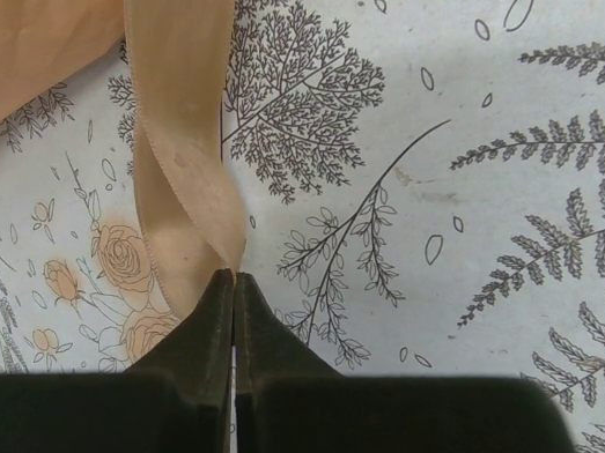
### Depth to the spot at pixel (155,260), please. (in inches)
6.7

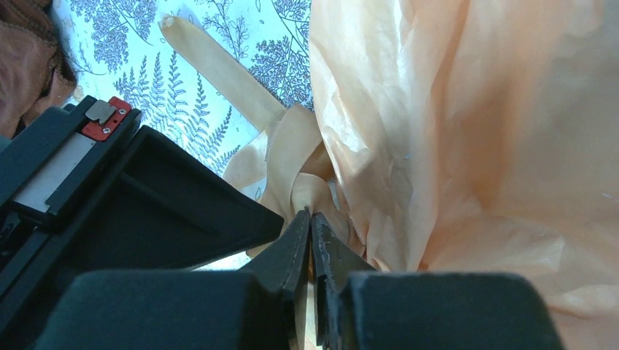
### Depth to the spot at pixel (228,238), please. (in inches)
5.7

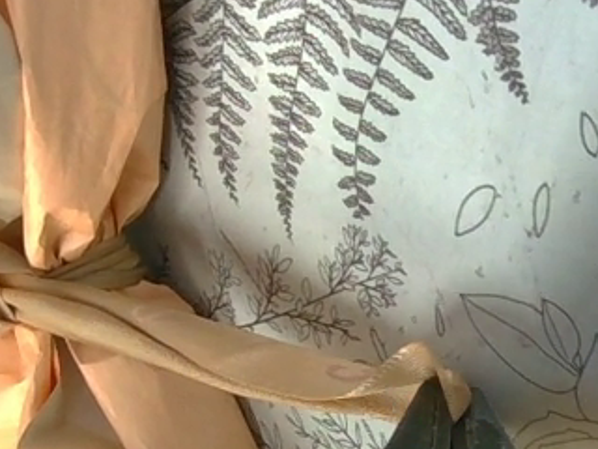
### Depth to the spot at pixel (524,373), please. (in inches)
5.3

